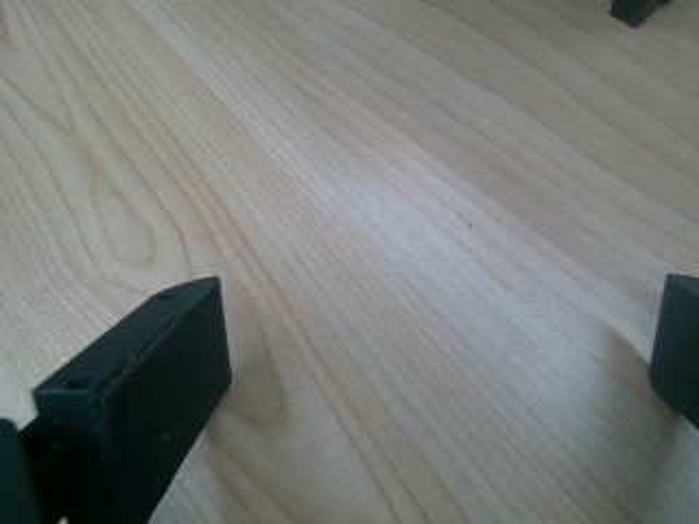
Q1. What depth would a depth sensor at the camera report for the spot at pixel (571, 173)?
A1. 11.4 centimetres

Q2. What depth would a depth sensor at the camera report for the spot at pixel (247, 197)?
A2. 11.7 centimetres

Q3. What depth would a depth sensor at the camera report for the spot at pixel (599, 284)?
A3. 9.9 centimetres

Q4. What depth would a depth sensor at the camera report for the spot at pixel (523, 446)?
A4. 8.5 centimetres

